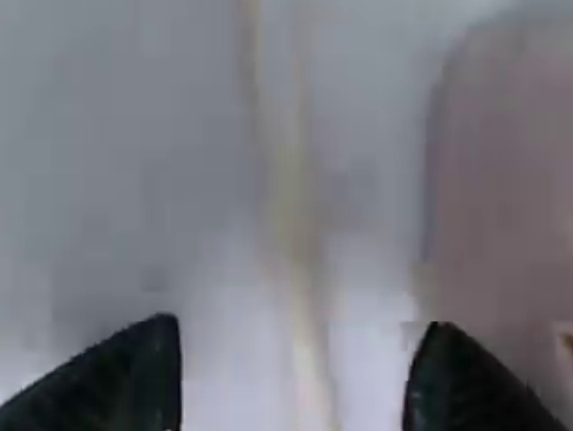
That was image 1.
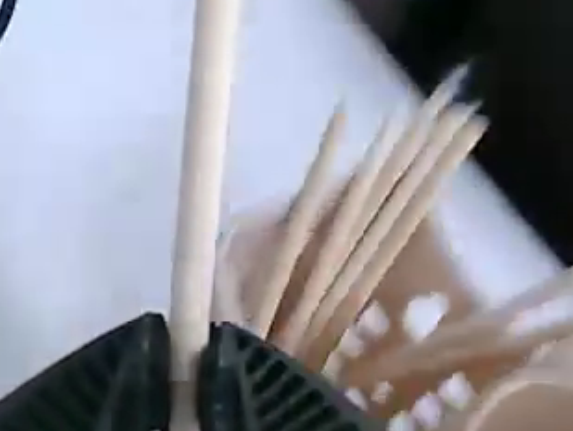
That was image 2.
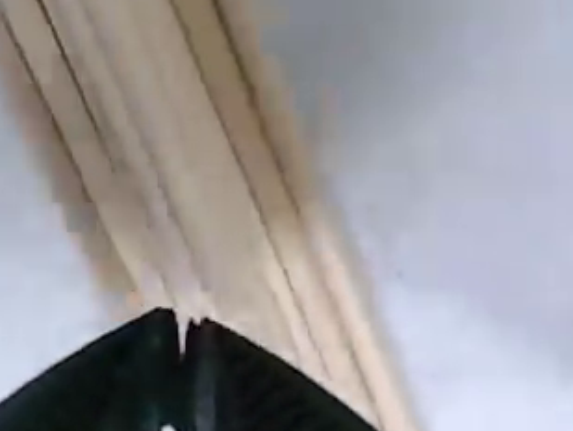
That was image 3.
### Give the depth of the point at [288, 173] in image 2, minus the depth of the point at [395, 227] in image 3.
25.3 centimeters

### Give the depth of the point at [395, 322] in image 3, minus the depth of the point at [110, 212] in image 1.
3.7 centimeters

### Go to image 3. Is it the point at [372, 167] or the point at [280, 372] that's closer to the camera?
The point at [280, 372]

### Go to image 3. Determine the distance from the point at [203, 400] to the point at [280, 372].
About 1.3 centimeters

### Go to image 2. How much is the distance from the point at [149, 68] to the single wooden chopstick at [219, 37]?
About 26.7 centimeters

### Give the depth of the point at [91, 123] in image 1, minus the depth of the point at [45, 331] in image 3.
-3.1 centimeters

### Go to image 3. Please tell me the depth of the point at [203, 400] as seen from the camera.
About 12.4 centimeters

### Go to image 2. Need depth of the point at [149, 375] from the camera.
About 12.2 centimeters

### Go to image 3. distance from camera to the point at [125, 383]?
About 11.5 centimeters

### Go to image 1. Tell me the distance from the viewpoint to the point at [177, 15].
About 11.8 centimeters

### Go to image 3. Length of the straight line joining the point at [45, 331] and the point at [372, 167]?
About 6.8 centimeters

